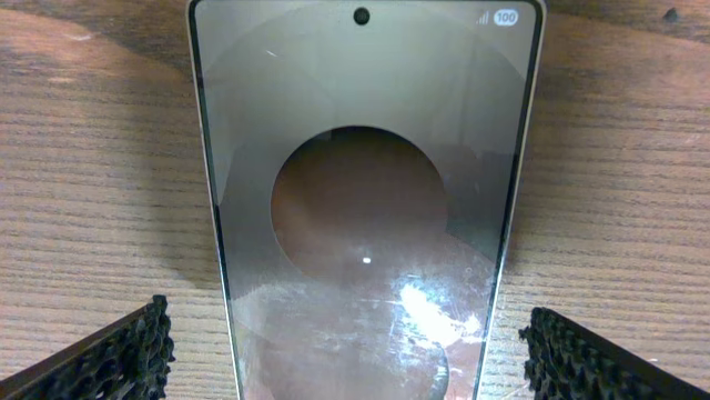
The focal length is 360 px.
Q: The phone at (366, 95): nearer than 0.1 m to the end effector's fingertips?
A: Yes
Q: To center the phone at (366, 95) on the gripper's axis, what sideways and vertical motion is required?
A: Right by 0.003 m and up by 0.057 m
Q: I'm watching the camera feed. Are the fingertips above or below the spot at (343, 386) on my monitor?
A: Above
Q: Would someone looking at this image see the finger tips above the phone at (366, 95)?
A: No
